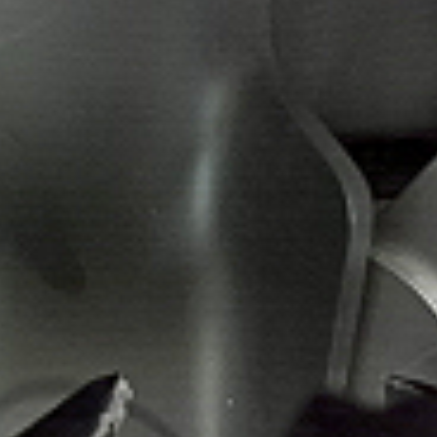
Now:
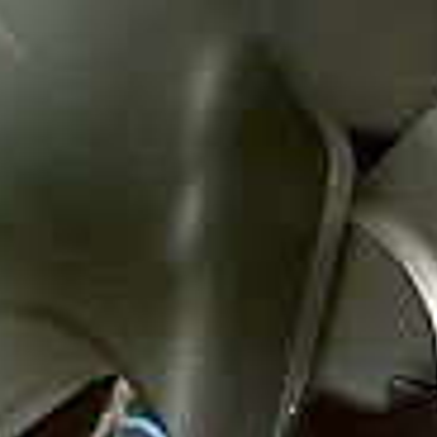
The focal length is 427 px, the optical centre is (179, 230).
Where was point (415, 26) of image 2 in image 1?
[415, 25]
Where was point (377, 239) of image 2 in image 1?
[397, 277]
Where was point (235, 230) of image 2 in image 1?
[250, 268]
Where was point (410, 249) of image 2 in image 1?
[432, 285]
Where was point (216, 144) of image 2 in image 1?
[225, 183]
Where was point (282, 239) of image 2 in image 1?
[300, 278]
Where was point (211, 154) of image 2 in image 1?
[221, 193]
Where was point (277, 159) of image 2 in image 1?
[289, 196]
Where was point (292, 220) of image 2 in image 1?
[309, 259]
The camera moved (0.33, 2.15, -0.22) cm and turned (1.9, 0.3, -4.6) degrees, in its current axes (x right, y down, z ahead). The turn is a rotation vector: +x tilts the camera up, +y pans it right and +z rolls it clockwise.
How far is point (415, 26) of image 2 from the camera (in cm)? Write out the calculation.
In image 1: (415, 25)
Lens distortion: small
Without the rotation = (415, 25) rotated by (-1.9, -0.3, 4.6) degrees = (424, 62)
Shift in y = 62 − 26 = 36 px
Pixels from centre = 62 − 230 = -168 px
Depth = (focal length × move down − pixels from centre × move ahead) / shift = (427 × 2.15 − (-168) × (-0.22)) / 36 = (918.05 − 36.96) / 36 = 881.09 / 36 = 24.5 cm
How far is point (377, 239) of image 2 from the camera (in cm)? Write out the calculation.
In image 1: (397, 277)
Lens distortion: small
Without the rotation = (397, 277) rotated by (-1.9, -0.3, 4.6) degrees = (390, 309)
Shift in y = 309 − 239 = 70 px
Pixels from centre = 309 − 230 = 79 px
Depth = (focal length × move down − pixels from centre × move ahead) / shift = (427 × 2.15 − 79 × (-0.22)) / 70 = (918.05 − (-17.38)) / 70 = 935.43 / 70 = 13.4 cm
